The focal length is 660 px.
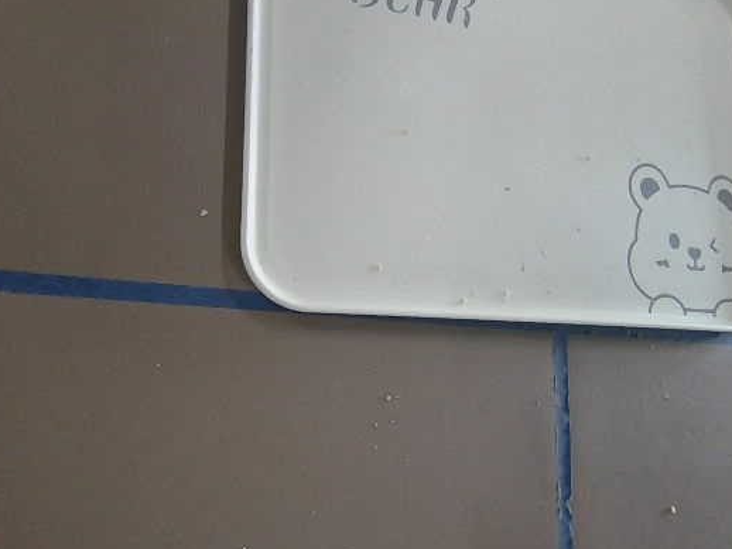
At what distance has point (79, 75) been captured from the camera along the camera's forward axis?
31.3cm

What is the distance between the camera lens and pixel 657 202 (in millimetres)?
443

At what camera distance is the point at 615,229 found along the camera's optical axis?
1.393ft

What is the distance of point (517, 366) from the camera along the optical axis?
1.248 ft

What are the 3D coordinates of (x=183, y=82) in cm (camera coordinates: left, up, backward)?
(9.3, 9.7, -33.2)

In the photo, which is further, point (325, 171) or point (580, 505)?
point (580, 505)

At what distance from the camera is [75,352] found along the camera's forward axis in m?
0.292

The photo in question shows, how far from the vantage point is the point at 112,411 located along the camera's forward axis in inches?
11.55

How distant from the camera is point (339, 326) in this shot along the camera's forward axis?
0.343 meters

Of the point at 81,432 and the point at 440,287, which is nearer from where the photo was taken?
the point at 81,432

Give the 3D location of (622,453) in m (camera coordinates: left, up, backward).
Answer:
(-0.154, -0.108, -0.398)

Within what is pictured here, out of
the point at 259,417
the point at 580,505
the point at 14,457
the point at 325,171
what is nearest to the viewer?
the point at 14,457

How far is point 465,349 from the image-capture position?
369 mm

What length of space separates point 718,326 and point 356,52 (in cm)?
29.4

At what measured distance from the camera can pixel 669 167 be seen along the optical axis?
0.452 metres

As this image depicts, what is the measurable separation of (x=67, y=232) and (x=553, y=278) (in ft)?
0.886

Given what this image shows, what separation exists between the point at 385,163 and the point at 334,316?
0.093 m

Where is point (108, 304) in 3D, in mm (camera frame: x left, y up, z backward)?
(119, -14, -300)

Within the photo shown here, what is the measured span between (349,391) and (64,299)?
0.145 metres

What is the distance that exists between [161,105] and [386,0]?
0.491ft

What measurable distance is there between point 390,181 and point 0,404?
22.2 centimetres

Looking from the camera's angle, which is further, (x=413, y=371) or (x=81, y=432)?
(x=413, y=371)

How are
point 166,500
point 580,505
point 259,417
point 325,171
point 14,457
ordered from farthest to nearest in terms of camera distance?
1. point 580,505
2. point 325,171
3. point 259,417
4. point 166,500
5. point 14,457
